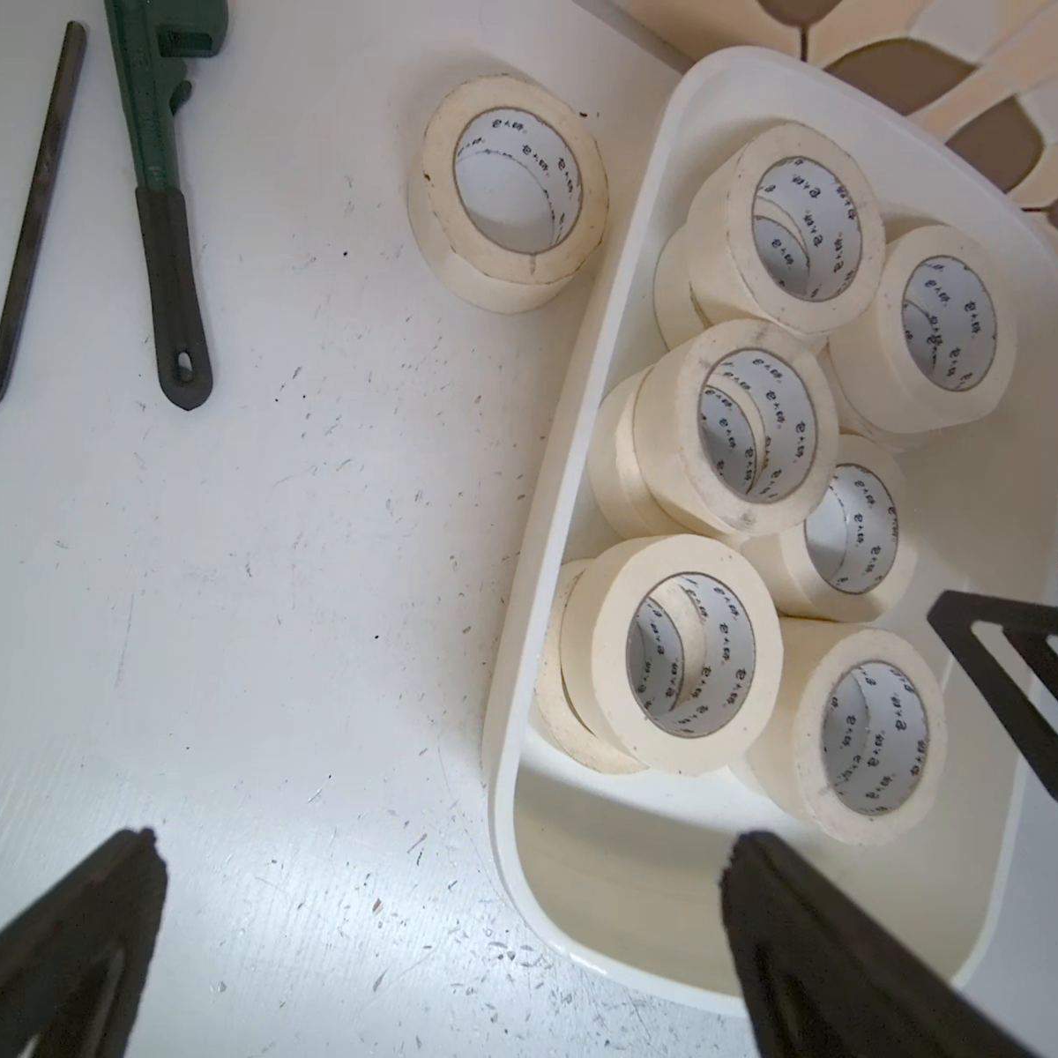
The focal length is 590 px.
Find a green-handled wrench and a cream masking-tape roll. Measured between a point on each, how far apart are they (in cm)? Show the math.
Green-handled wrench: pixel (158, 68), depth ≈ 30.5 cm
Cream masking-tape roll: pixel (510, 182), depth ≈ 37.7 cm
Offset in the image plane ≈ 19.1 cm
Depth offset = 37.7 - 30.5 = 7.2 cm
Total distance = sqrt(offset in the image plane^2 + depth offset^2) = sqrt(19.1^2 + 7.2^2) = 20.4 cm
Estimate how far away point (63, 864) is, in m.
0.291
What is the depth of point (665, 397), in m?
0.320
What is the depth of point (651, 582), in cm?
30.2
